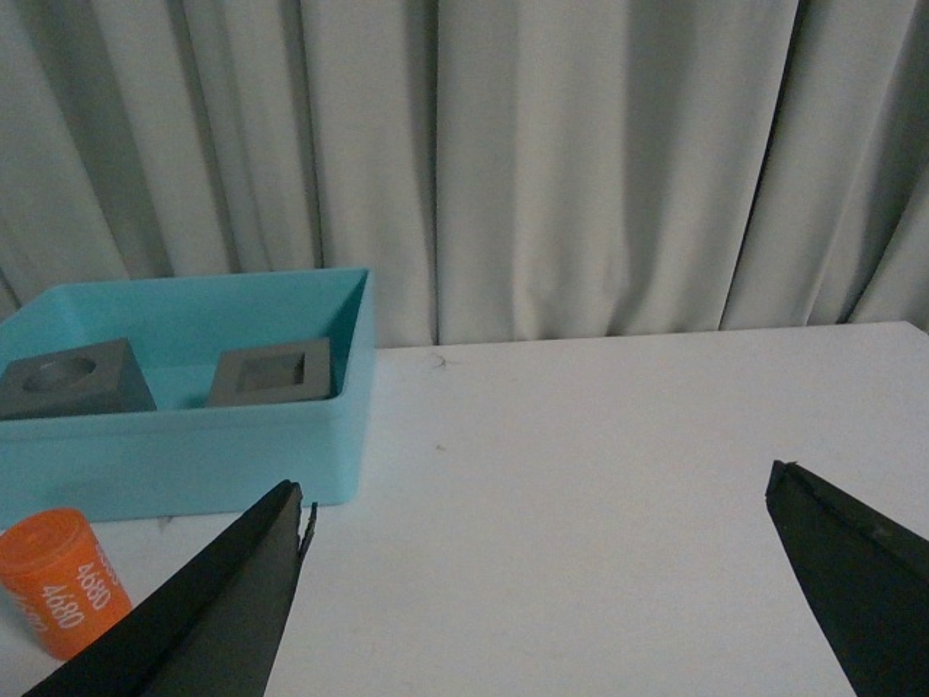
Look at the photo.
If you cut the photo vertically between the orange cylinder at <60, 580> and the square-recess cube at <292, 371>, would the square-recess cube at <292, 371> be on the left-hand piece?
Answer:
No
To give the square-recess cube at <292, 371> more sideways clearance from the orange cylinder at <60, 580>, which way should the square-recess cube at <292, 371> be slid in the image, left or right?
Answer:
Right
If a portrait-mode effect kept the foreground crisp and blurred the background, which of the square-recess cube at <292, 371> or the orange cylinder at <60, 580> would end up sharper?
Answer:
The orange cylinder
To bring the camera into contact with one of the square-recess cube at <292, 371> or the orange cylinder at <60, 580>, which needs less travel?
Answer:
The orange cylinder
